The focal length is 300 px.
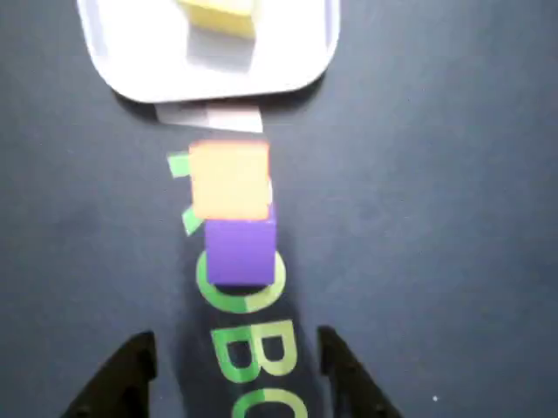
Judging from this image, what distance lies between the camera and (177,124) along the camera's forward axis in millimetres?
174

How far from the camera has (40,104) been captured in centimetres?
16.7

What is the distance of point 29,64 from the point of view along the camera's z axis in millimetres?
164

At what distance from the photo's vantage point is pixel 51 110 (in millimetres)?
168

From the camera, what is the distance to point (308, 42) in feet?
0.559

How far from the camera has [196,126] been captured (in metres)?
0.175

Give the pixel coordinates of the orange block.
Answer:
(229, 181)
